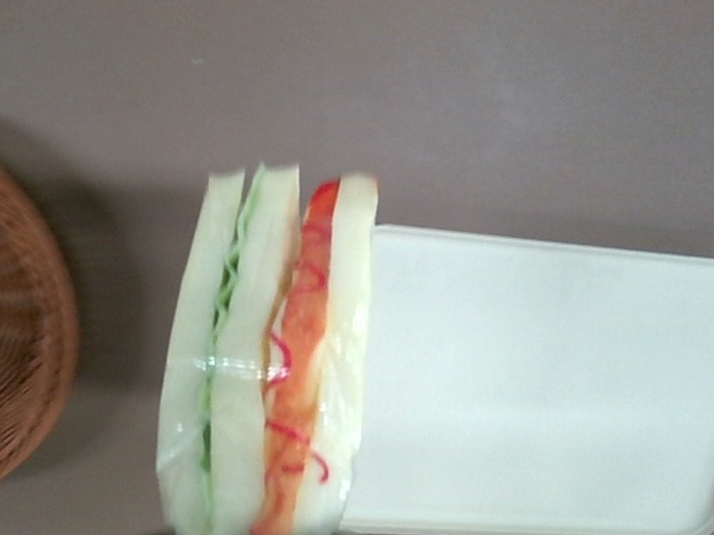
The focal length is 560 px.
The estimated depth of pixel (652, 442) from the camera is 50 cm.
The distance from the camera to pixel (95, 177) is 40 cm.
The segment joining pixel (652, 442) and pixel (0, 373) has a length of 54 cm.
